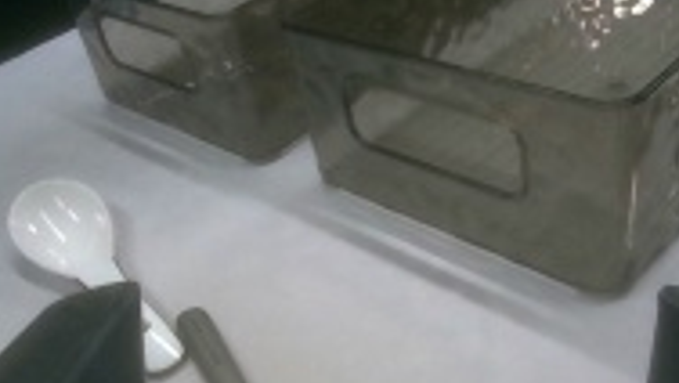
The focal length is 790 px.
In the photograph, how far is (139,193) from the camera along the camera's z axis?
383 millimetres

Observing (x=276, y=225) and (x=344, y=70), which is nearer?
(x=344, y=70)

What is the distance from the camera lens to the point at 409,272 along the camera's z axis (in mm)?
300

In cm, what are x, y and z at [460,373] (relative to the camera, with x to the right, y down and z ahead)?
(4.0, 6.0, 25.4)

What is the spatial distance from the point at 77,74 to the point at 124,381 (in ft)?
1.529

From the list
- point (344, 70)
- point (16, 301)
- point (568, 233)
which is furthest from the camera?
point (16, 301)

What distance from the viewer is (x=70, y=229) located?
0.347 metres

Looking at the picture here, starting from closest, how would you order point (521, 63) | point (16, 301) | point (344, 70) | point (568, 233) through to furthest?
point (568, 233)
point (344, 70)
point (16, 301)
point (521, 63)

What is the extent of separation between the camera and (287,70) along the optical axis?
0.373 meters

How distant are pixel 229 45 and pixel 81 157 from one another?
12.7 centimetres

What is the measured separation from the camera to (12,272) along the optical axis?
1.144 ft

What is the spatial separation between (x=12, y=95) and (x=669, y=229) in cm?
40.6

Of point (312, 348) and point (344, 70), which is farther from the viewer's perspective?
point (344, 70)

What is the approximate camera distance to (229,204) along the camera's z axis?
36.1cm

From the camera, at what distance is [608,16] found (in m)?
0.445

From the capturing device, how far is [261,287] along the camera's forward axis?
1.010 feet

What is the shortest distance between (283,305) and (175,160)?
13.6cm

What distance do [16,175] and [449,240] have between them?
0.807ft

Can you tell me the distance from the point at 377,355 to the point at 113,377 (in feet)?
0.627

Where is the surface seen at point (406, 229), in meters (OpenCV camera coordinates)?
(0.027, 0.016, 0.321)

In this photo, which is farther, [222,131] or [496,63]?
[496,63]

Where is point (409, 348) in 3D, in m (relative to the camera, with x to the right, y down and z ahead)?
(0.024, 0.054, 0.267)

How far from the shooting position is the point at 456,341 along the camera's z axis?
0.873 feet
